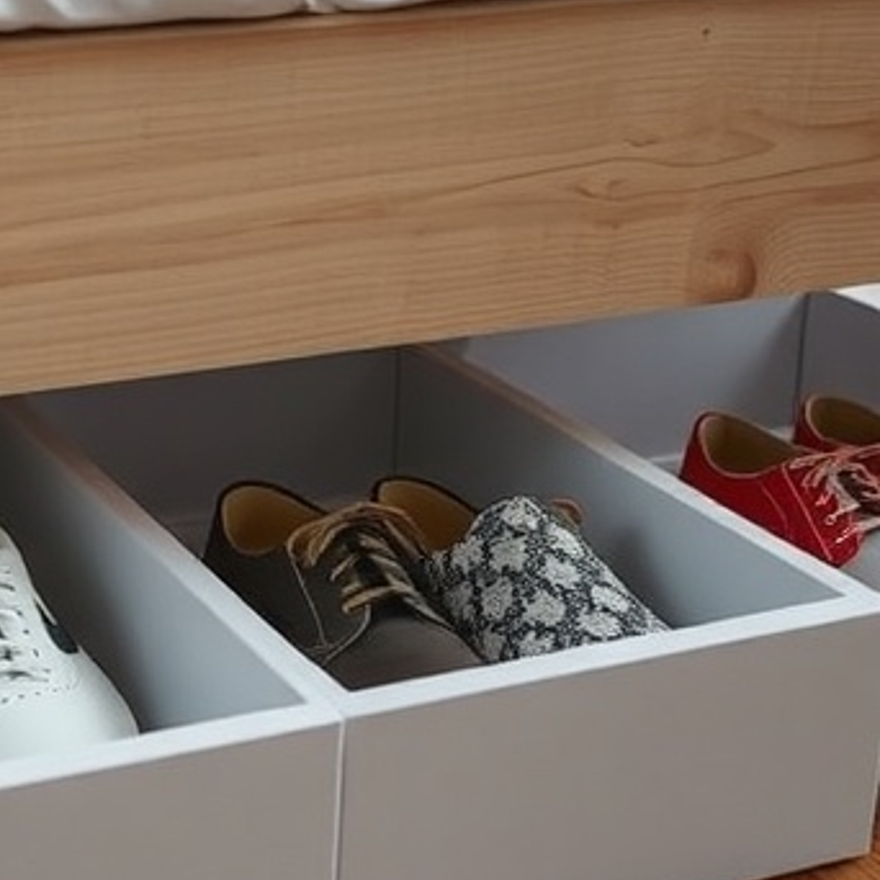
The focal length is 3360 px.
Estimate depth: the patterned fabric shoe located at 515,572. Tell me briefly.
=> Around 2.33 m.
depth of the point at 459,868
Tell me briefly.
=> It's 2.15 m away.
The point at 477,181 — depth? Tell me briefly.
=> Maybe 2.29 m.
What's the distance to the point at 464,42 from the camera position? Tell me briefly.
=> The camera is 2.26 m from the point at 464,42.
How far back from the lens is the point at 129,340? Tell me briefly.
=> I'd estimate 2.22 m.
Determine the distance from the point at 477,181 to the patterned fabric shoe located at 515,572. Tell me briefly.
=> Approximately 0.27 m.
